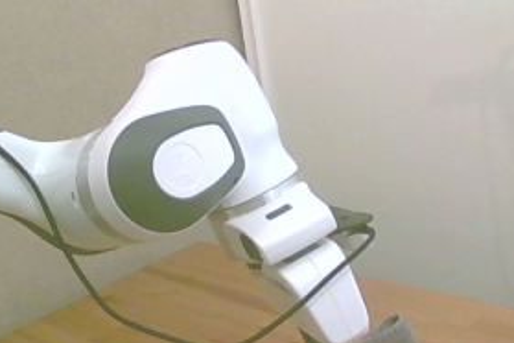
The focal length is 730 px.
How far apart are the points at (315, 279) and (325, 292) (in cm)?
1.2
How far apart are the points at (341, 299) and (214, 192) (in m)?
0.12
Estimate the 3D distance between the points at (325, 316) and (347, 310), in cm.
1.7
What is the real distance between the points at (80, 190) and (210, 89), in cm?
12.3
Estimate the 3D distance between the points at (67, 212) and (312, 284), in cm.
19.4
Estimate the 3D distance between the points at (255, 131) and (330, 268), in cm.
12.3
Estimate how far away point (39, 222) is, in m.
0.58
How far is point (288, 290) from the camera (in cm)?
59.3
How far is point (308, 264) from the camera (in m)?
0.54
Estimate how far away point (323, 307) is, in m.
0.54
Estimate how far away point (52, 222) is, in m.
0.57
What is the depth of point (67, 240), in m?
0.58
